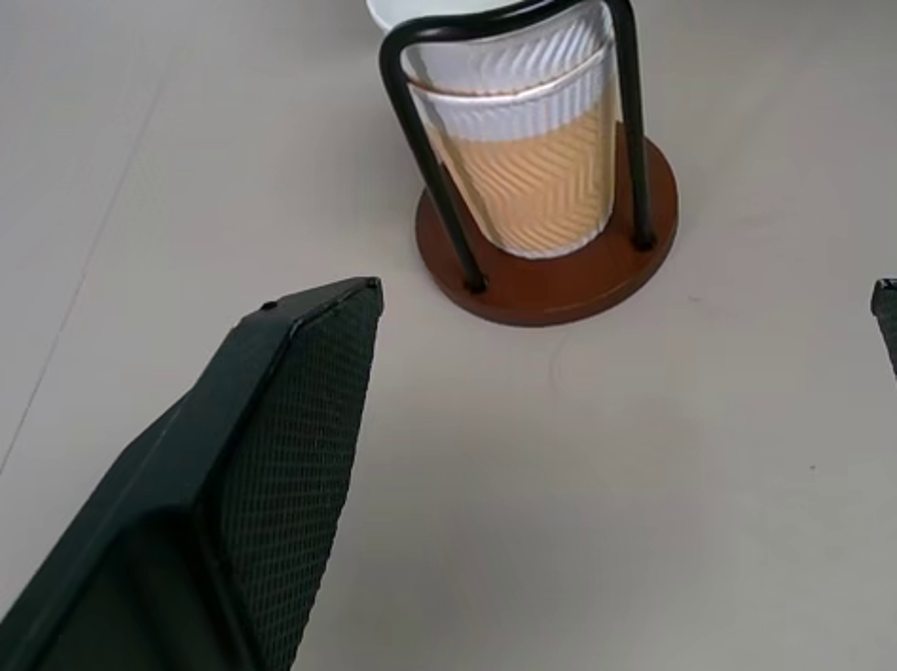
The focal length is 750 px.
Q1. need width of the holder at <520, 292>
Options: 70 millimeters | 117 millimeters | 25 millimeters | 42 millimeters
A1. 70 millimeters

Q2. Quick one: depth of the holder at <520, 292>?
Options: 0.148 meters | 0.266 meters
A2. 0.266 meters

